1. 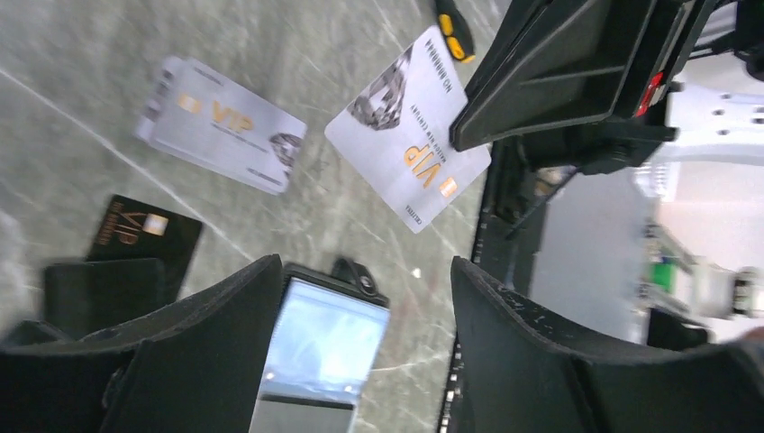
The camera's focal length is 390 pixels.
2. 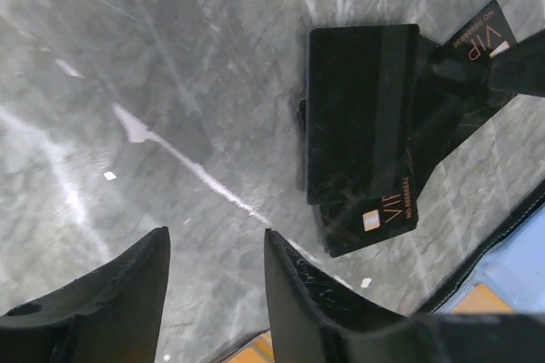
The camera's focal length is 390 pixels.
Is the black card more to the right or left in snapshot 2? Right.
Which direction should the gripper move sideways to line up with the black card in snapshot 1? Left.
